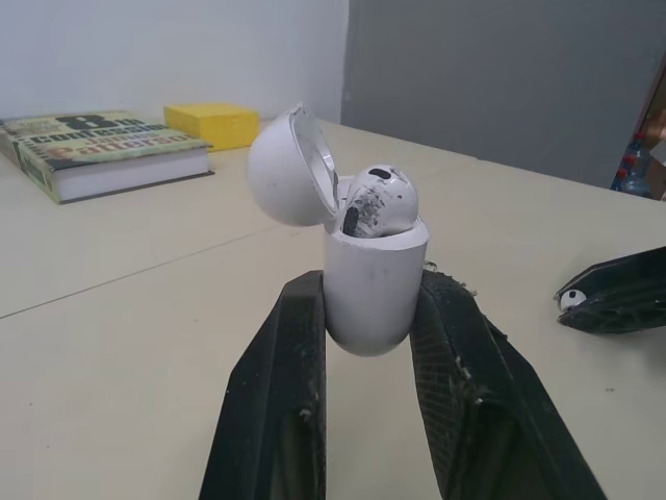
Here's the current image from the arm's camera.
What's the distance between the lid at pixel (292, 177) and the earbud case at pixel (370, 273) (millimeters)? 22 millimeters.
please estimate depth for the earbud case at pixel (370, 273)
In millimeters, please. 74 millimeters.
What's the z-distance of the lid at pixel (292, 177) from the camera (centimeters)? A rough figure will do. 7 centimeters.
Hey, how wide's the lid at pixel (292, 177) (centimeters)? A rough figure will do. 2 centimeters.
